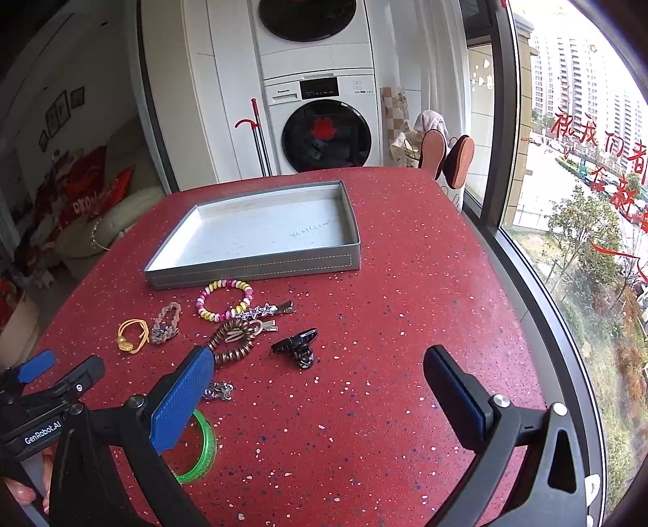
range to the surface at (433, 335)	8 in
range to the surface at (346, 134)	47 in
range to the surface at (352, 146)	49 in
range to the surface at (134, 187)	50 in
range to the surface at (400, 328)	9 in
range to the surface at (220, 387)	7 in
